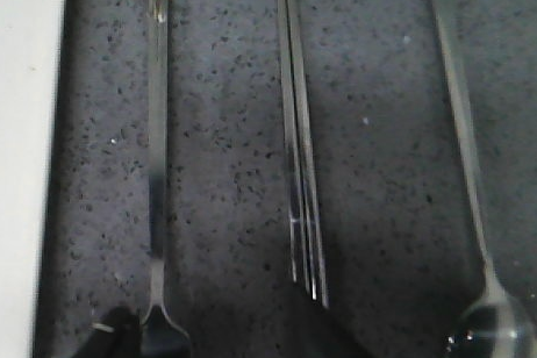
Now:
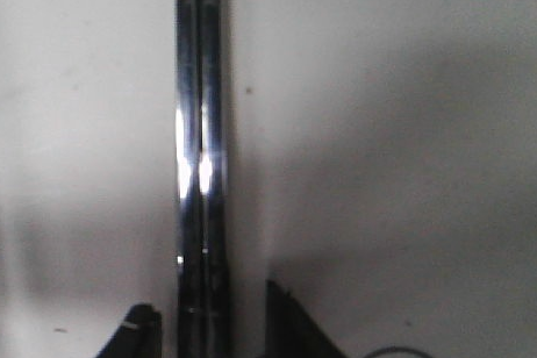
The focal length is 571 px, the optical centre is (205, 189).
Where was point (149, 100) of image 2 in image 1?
out of view
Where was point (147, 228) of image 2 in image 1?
out of view
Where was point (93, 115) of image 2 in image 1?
out of view
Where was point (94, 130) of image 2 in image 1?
out of view
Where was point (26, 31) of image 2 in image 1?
out of view
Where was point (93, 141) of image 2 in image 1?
out of view
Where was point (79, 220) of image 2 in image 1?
out of view
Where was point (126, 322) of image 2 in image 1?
on the gripper
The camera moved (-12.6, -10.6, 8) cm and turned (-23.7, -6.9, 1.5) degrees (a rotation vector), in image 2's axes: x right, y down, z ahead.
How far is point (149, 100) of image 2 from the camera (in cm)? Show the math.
Match in image 1: out of view, so can't triangulate
Depth ≈ 11.5 cm
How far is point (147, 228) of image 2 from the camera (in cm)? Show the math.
Match in image 1: out of view, so can't triangulate
Depth ≈ 12.3 cm
